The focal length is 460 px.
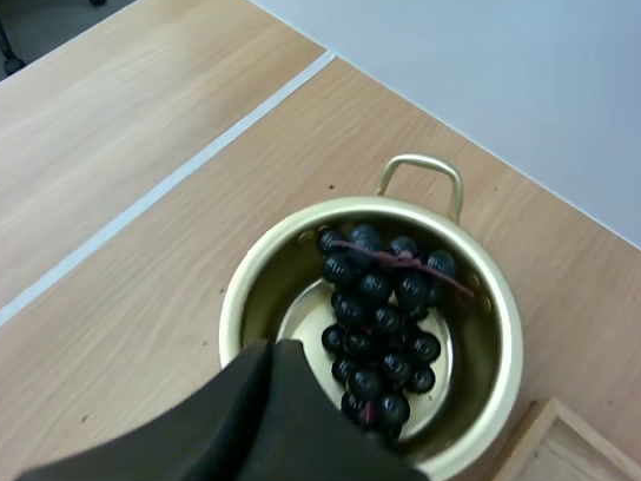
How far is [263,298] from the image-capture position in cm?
28.7

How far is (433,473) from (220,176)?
27.5 centimetres

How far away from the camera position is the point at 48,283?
0.347 meters

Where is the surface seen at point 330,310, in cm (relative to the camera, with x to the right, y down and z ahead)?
(0.7, 4.9, 31.8)

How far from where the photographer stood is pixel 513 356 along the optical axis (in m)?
0.238

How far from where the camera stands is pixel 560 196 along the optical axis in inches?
14.38

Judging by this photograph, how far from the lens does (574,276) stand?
335 millimetres

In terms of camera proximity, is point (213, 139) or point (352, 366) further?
point (213, 139)

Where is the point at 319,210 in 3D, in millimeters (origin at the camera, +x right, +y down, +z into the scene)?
(0, -19, 287)

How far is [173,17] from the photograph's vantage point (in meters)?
0.482

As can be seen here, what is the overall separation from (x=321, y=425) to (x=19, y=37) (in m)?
1.894

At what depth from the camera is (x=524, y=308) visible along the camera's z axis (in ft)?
1.065

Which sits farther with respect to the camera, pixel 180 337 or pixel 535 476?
pixel 180 337

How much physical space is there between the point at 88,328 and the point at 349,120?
27.0 cm

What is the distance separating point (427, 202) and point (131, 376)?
10.03 inches

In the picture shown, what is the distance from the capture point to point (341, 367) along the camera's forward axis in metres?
0.279

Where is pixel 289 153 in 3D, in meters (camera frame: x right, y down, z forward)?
(-0.027, -0.075, 0.396)

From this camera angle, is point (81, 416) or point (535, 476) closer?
point (535, 476)

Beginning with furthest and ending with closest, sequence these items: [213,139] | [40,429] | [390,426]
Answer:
[213,139] → [40,429] → [390,426]

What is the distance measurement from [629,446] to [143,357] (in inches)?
12.73

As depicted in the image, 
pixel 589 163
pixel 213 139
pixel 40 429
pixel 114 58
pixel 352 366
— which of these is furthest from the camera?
pixel 114 58

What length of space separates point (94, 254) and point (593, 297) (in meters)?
0.377

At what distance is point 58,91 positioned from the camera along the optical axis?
439mm
